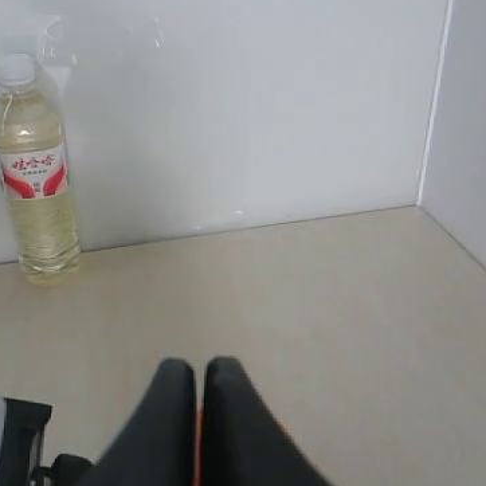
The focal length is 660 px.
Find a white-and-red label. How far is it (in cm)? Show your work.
Pixel: (34, 175)
Edge pixels: (2, 178), (65, 169)
Size in the image = sqrt((65 - 2)^2 + (178 - 169)^2) = 64 px
Physical size ≈ 5.4 cm
Depth = focal length * physical size / size in the image = 660 * 5.4 / 64 = 55.7 cm
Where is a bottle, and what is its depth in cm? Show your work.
Pixel: (27, 132)
Edge pixels: (12, 55), (57, 282)
Size in the image = sqrt((57 - 12)^2 + (282 - 55)^2) = 231 px
Physical size ≈ 20.7 cm
Depth = focal length * physical size / size in the image = 660 * 20.7 / 231 = 59.1 cm
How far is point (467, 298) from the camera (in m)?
0.58
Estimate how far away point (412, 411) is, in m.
0.47
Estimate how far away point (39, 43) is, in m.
0.58
